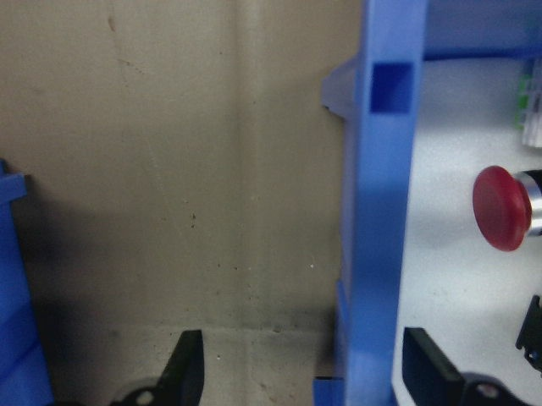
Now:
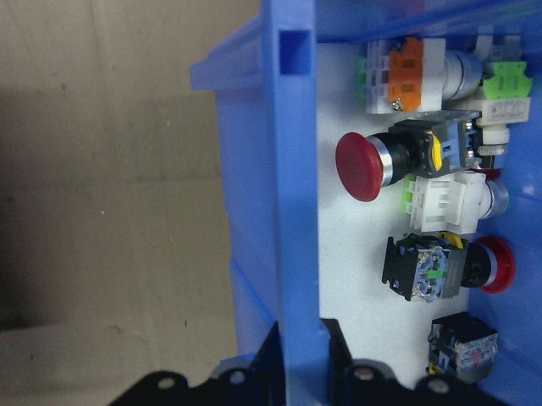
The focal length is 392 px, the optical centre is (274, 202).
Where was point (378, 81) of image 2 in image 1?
moved
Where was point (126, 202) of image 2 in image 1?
[247, 353]
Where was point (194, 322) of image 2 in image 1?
out of view
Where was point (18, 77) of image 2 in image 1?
[140, 207]
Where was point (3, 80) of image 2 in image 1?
[123, 209]
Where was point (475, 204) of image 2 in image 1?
out of view
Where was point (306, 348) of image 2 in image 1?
moved
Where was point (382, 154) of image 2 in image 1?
moved
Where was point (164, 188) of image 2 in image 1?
[296, 341]
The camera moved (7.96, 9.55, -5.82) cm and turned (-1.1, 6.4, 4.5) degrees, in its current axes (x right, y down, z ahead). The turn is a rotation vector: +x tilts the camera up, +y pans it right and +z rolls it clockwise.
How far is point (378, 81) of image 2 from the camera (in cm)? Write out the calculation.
Same point in image 1: it moved, so can't triangulate
Depth by eye ≈ 22.6 cm
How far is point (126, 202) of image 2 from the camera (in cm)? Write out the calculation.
Same point in image 1: (247, 353)
Lens distortion: small
Without the rotation = (247, 353) rotated by (1.1, -6.4, -4.5) degrees = (215, 350)
Shift in y = 350 - 202 = 148 px
Pixels from centre = 350 - 202 = 148 px
Depth = (focal length * move down - pixels from centre * move ahead) / shift = (392 * 9.55 - 148 * (-5.82)) / 148 = (3743.6 - (-861.36)) / 148 = 4604.96 / 148 = 31.1 cm
